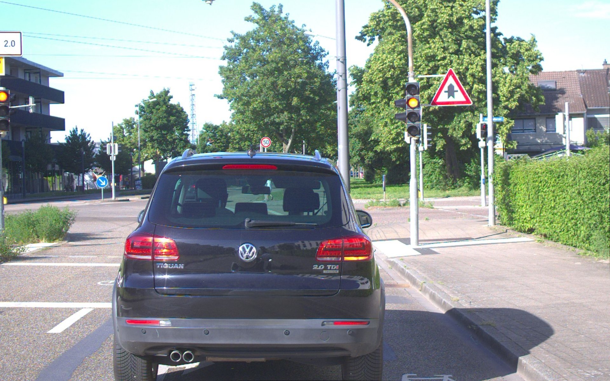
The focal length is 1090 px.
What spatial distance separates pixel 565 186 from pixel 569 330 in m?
10.2

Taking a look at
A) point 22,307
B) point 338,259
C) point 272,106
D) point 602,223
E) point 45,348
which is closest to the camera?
point 338,259

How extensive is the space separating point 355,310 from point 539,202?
623 inches

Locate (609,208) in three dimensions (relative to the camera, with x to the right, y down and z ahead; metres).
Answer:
(4.74, 0.34, 16.82)

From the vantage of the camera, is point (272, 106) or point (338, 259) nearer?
point (338, 259)

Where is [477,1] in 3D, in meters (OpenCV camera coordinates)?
(8.38, -8.86, 52.38)

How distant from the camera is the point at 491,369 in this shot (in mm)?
8614

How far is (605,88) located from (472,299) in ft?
221

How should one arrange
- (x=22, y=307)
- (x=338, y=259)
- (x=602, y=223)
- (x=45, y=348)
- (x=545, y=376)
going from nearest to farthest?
(x=338, y=259)
(x=545, y=376)
(x=45, y=348)
(x=22, y=307)
(x=602, y=223)

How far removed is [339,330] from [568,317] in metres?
4.34

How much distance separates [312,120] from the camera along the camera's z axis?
72116mm

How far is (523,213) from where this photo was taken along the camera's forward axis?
23.8 metres

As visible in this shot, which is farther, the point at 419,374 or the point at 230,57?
the point at 230,57

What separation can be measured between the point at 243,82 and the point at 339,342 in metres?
65.3

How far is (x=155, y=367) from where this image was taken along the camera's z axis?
23.8 feet

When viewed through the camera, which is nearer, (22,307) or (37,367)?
(37,367)

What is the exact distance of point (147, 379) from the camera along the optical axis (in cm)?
728

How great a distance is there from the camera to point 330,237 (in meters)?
6.92

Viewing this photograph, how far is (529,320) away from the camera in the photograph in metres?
10.6

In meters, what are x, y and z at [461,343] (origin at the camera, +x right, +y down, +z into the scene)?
(1.46, 1.44, 10.02)

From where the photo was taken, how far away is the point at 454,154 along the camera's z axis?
201 ft

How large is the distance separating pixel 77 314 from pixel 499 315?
449cm

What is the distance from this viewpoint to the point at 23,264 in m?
18.0
